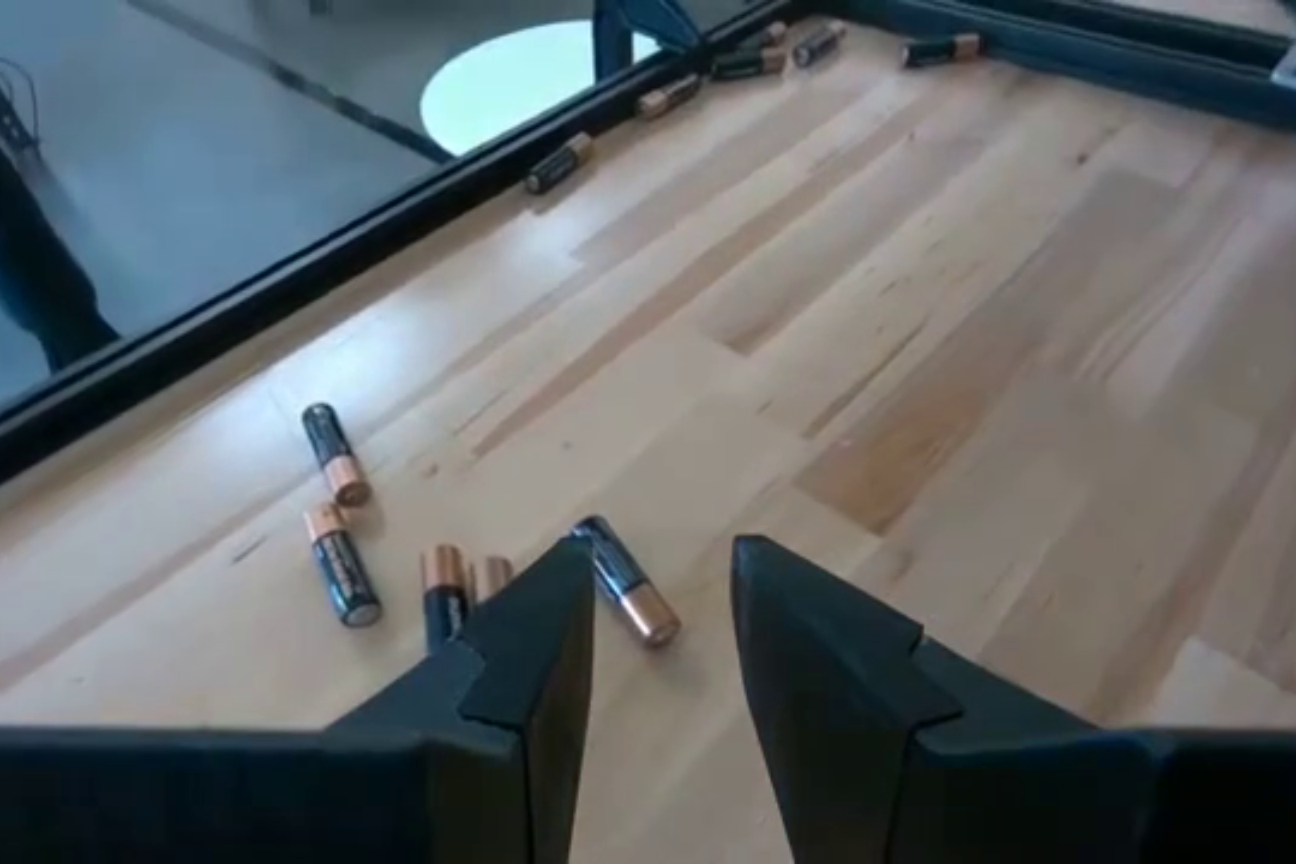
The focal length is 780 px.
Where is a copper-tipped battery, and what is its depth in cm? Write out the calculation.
Location: (627, 584)
Edge pixels: (581, 522), (668, 642)
Size in the image = sqrt((668 - 581)^2 + (642 - 522)^2) = 148 px
True size ≈ 5.0 cm
Depth = focal length * true size / size in the image = 780 * 5.0 / 148 = 26.4 cm
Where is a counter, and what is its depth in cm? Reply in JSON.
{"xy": [1078, 433], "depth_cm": 29.1}
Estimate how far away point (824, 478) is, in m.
0.286
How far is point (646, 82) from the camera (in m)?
0.478
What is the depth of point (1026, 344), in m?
0.324
